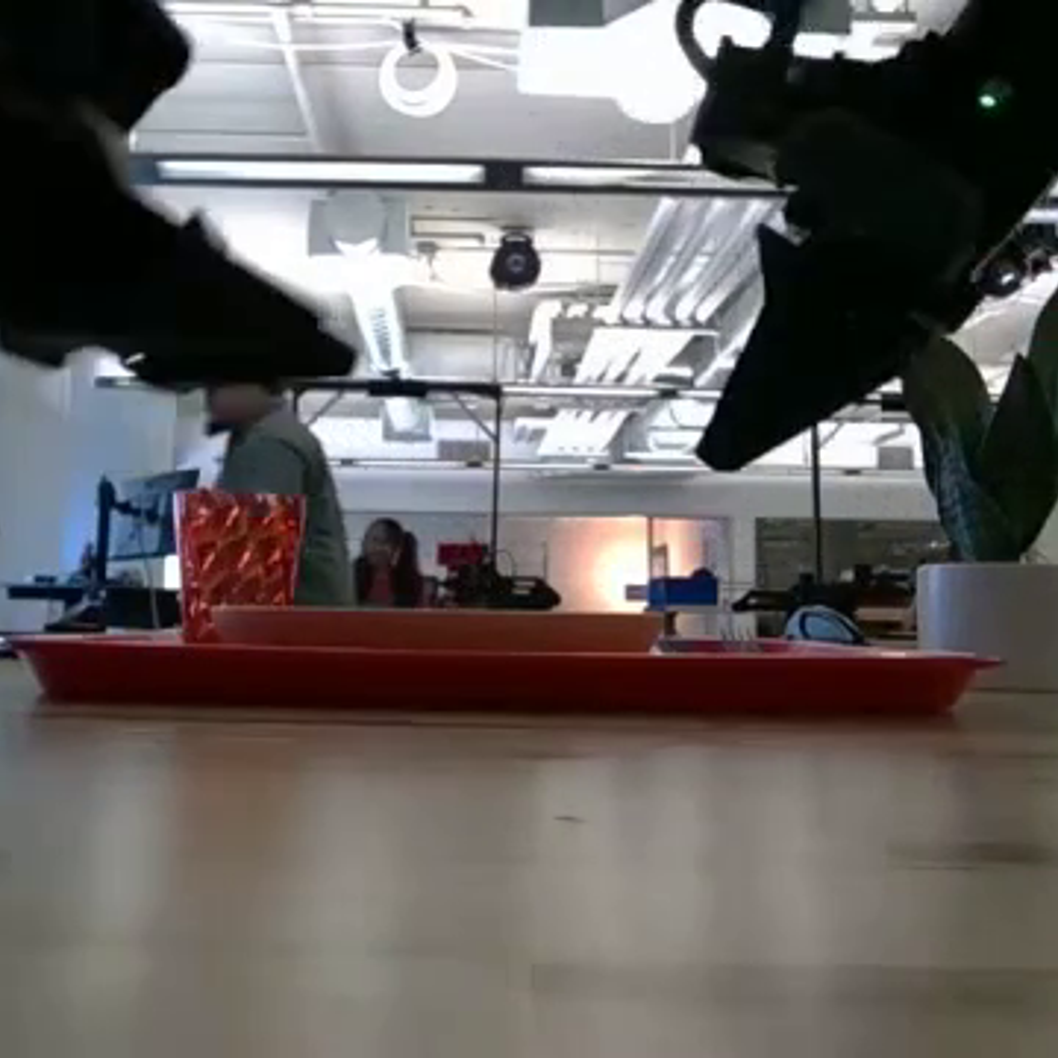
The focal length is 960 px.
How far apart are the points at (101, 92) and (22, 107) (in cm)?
3.7
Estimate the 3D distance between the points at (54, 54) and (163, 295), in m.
0.077
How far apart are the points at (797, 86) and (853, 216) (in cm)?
7.6
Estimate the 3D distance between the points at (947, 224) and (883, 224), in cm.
1.5
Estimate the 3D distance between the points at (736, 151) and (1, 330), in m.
0.251
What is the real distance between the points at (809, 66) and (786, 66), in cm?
0.7
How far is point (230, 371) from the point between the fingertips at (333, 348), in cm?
4.5
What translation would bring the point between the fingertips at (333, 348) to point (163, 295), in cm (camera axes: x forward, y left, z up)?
-2.8, 4.0, 0.8
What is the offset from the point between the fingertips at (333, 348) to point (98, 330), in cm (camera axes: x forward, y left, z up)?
-3.1, 5.6, -0.1
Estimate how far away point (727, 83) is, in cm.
30.4
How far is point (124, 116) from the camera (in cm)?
30.1
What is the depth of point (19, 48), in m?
0.259
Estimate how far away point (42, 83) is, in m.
0.264
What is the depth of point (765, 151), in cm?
25.5
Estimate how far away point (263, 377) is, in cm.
29.8
